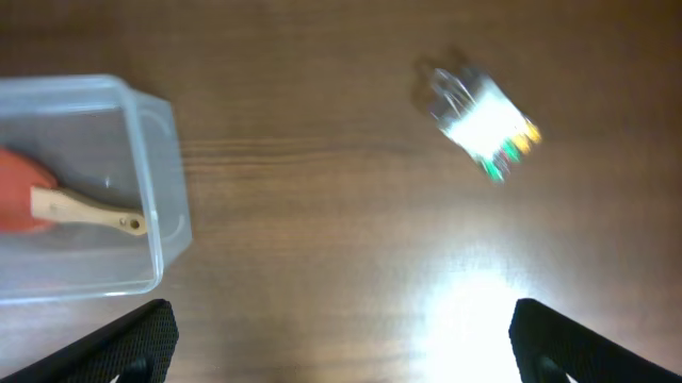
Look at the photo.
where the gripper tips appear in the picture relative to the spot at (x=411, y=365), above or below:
above
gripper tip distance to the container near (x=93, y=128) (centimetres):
40.0
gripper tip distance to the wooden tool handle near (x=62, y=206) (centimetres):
41.4
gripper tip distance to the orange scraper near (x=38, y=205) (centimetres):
43.5
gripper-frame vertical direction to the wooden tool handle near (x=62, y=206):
down
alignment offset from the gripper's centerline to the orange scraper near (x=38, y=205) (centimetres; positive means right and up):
(-33.2, -10.1)
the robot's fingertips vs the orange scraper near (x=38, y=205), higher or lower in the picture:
lower
